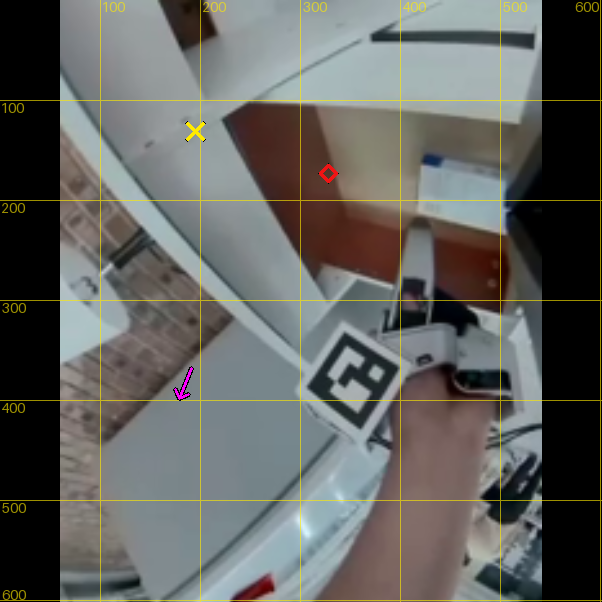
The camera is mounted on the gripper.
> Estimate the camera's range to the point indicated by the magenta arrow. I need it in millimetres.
978mm.
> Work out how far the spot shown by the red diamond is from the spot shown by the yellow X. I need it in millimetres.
243mm.
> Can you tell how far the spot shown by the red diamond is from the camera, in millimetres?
408mm.
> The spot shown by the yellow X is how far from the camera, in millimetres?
204mm.
